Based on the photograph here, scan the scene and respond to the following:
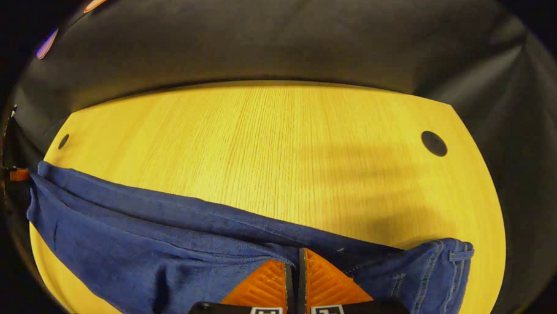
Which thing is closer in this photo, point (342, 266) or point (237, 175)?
point (342, 266)

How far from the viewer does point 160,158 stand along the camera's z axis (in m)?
0.240

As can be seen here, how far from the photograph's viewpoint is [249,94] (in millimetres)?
307

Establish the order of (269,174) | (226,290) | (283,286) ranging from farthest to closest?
(269,174) → (226,290) → (283,286)

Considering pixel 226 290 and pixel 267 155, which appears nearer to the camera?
pixel 226 290

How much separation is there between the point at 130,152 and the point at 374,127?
1.252ft

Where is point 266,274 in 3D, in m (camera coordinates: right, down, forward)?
(-0.009, 0.079, 0.098)

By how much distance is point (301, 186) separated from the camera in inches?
8.37

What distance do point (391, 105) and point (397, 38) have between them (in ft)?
0.480

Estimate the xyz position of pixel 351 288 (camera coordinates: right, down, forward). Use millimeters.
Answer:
(38, 79, 77)

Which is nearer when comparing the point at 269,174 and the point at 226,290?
the point at 226,290

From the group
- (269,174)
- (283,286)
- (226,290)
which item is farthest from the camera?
(269,174)

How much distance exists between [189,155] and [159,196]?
0.239 ft

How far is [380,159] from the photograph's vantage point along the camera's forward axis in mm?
232

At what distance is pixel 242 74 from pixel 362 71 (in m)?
0.198

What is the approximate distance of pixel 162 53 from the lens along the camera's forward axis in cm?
21.9

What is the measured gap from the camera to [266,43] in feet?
0.749

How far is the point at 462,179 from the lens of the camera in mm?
207

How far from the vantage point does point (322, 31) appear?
198 mm

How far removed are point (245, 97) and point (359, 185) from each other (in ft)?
0.750

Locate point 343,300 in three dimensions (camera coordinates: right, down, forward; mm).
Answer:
(30, 79, 67)

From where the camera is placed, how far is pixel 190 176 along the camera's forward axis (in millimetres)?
222

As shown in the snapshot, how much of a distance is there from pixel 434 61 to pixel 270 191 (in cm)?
33.4
